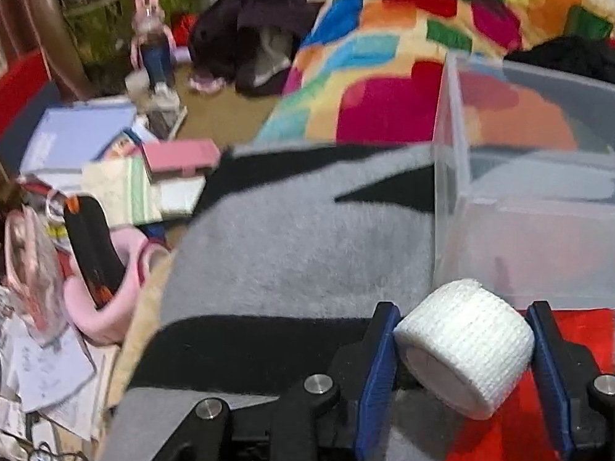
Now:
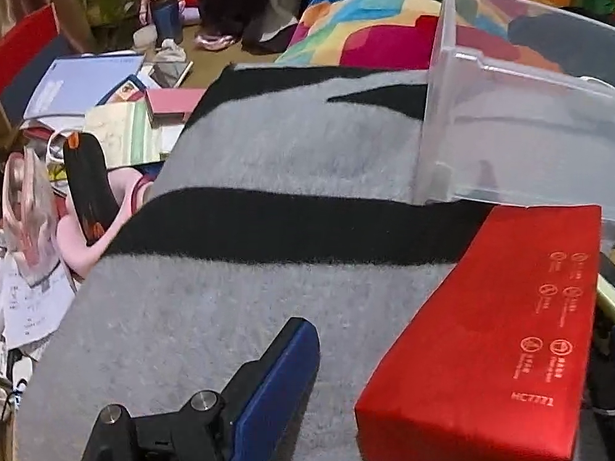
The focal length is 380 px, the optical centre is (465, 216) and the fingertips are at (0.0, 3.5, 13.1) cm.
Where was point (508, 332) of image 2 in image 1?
out of view
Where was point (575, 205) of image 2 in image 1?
[588, 309]
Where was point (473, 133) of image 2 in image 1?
[488, 239]
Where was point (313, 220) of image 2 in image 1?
[339, 348]
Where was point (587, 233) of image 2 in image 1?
[601, 345]
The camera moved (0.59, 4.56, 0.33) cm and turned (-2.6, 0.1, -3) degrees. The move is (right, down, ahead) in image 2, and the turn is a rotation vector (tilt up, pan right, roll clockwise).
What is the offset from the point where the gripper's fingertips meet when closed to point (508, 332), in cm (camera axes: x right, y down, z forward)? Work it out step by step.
Match in image 1: out of view, so can't triangulate
Depth by eye ≈ 10.3 cm
Right of the camera = (x − centre x) × depth / focal length = (508 − 465) × 10.3 / 380 = 1.2 cm
Down from the camera = (y − centre y) × depth / focal length = (332 − 216) × 10.3 / 380 = 3.1 cm
Offset = (right, down, depth) − fingertips = (1.2, 3.1, 10.3) − (0.0, 3.5, 13.1) = (1.2, -0.4, -2.8) cm
Would the fingertips close on that exact spot? maybe
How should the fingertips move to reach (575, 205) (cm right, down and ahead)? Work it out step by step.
Match in image 1: (588, 309)
Lens distortion: small
Without the rotation = (588, 309) rotated by (2.6, -0.1, 3) degrees = (581, 297)
Disparity in y = 297 − 205 = 92 px
Pixels from centre = 297 − 216 = 81 px
Depth = (focal length × move down − pixels from centre × move ahead) / disparity = (380 × 4.56 − 81 × 0.33) / 92 = (1732.8 − 26.73) / 92 = 1706.07 / 92 = 18.5 cm
Right of the camera ≈ 5.6 cm
Down from the camera ≈ -0.6 cm
Offset = (right, down, depth) − fingertips = (5.6, -0.6, 18.5) − (0.0, 3.5, 13.1) = (5.6, -4.1, 5.4) cm
Would the fingertips close on that exact spot? no
